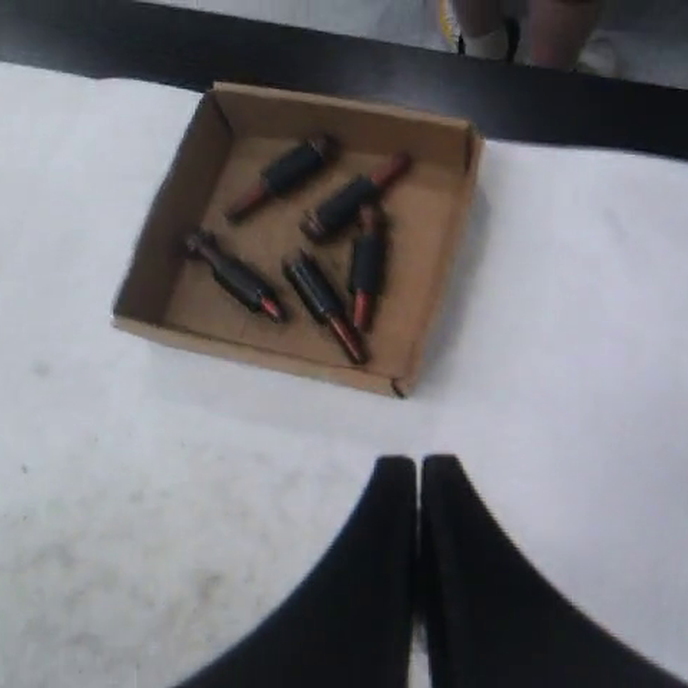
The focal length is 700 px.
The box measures 17.5 centimeters across.
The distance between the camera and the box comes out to 34.9 centimeters.
